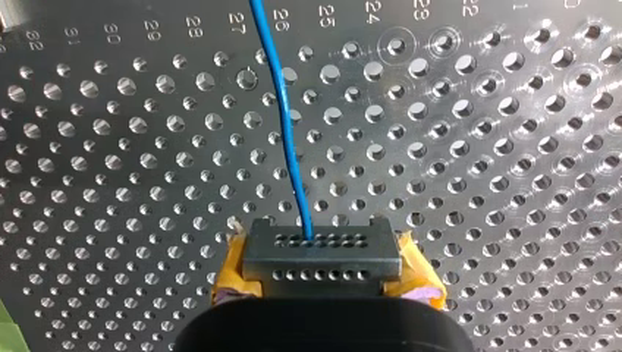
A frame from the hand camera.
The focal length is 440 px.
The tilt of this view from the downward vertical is 28°.
